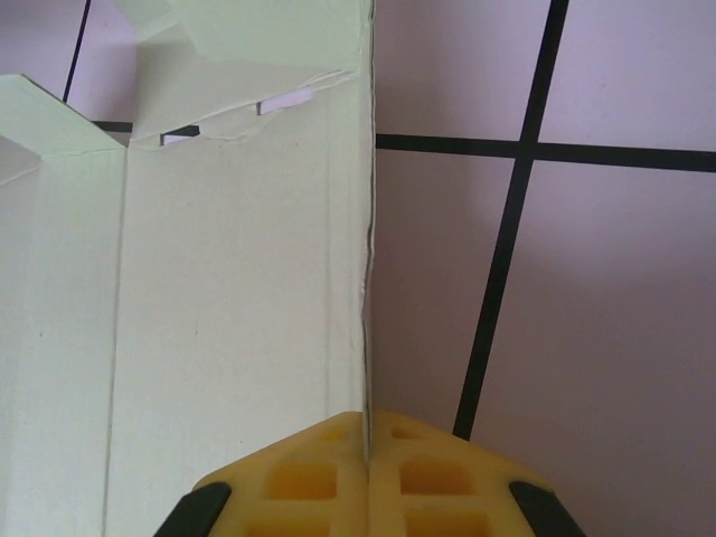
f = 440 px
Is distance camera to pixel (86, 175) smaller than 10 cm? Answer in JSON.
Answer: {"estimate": false}
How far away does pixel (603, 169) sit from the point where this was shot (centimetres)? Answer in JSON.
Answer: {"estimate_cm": 9.1}
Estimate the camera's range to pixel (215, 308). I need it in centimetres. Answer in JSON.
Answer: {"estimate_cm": 13.1}
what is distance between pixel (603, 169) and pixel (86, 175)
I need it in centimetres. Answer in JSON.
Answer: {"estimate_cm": 17.5}
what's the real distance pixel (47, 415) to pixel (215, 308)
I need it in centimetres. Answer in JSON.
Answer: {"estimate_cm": 8.8}
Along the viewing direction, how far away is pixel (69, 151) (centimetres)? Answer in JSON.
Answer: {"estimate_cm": 17.2}
